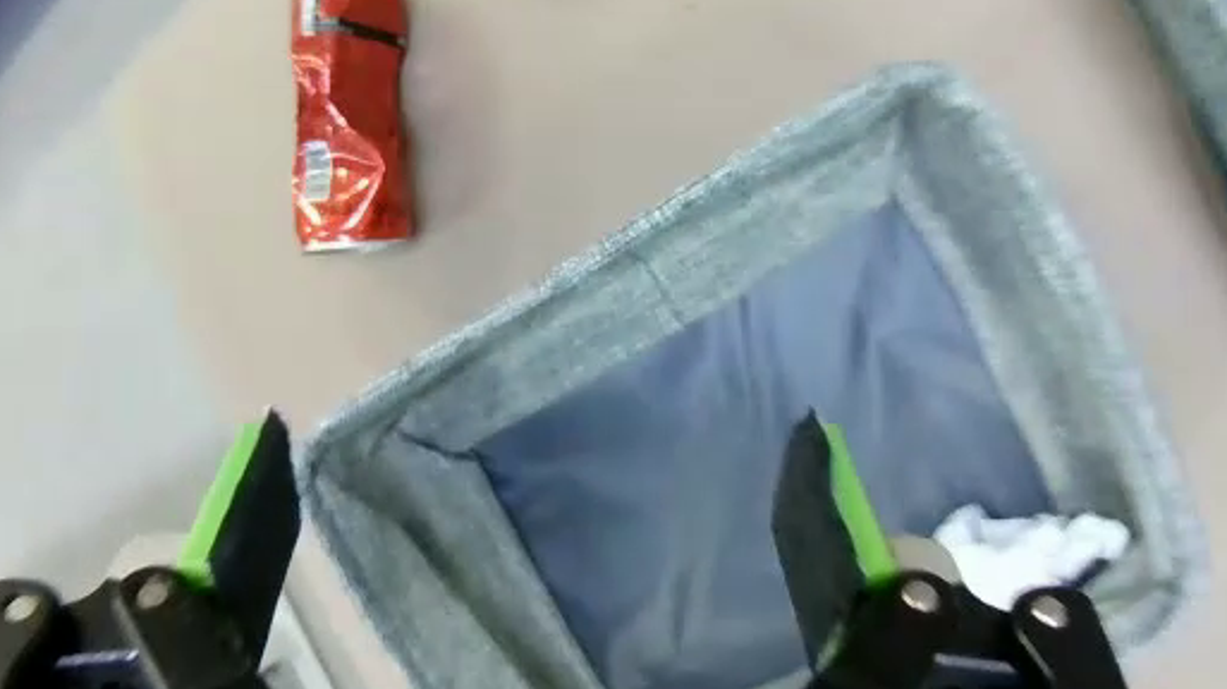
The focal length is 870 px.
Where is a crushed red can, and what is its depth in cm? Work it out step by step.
Location: (352, 199)
Edges: (298, 110), (401, 109)
Span in pixels = sqrt((401 - 298)^2 + (110 - 109)^2) = 103 px
Actual span: about 4.7 cm
Depth = focal length * actual span / span in pixels = 870 * 4.7 / 103 = 39.7 cm
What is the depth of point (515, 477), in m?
0.37
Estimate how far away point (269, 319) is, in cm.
44.7
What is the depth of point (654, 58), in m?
0.36
